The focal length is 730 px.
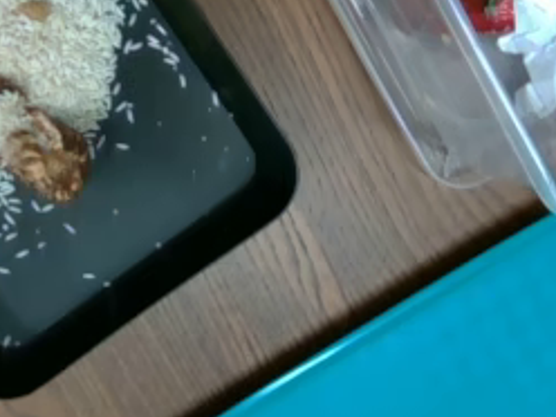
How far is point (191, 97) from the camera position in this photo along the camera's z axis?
0.36 m

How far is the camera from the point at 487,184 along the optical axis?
0.41 metres

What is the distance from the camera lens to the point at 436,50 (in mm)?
367

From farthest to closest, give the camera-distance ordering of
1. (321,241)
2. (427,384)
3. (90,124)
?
(427,384), (321,241), (90,124)

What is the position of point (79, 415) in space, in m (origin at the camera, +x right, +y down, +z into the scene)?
(-0.105, 0.110, 0.371)

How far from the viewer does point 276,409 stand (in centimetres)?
39.7

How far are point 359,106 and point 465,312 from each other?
0.13 m

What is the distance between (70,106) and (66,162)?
1.14 inches

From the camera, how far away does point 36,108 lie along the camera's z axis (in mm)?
330

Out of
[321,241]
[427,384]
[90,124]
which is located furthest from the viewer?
[427,384]

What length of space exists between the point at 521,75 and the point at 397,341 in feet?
0.49

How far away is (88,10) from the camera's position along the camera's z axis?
0.33m

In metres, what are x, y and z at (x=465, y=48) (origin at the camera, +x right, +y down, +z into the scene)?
(0.065, -0.057, 0.280)

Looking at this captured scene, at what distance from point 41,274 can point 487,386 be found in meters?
0.25

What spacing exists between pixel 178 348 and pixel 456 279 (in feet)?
0.49

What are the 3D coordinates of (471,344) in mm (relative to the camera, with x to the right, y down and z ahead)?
(103, 74, 420)

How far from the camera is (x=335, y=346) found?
0.39 metres

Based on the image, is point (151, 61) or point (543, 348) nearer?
point (151, 61)

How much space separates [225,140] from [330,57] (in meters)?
0.07

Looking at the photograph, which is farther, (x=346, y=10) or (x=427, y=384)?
(x=427, y=384)

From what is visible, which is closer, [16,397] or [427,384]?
[16,397]

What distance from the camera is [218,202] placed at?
1.214 ft

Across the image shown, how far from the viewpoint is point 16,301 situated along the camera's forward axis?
13.88 inches
